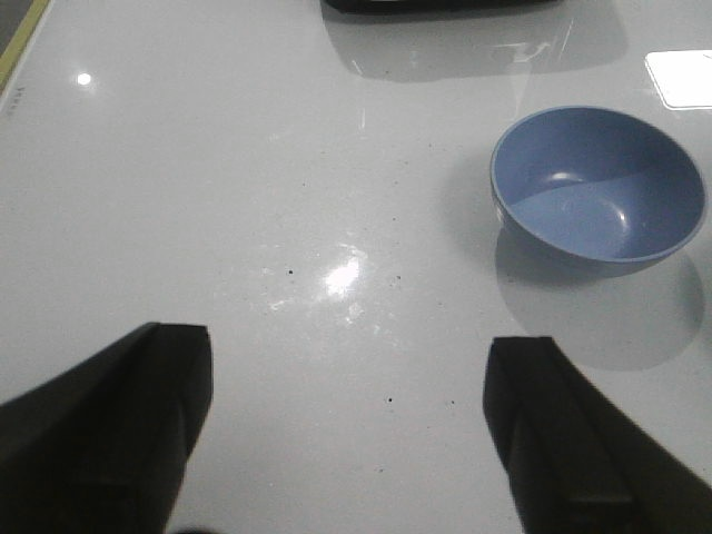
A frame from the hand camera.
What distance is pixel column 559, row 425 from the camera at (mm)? 82 millimetres
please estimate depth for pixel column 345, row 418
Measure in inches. 13.1 inches
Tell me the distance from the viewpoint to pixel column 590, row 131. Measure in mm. 406 millimetres
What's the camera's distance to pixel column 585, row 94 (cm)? 48.6 centimetres
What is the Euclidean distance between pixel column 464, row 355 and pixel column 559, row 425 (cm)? 27.5 centimetres
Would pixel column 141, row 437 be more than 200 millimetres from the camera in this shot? no
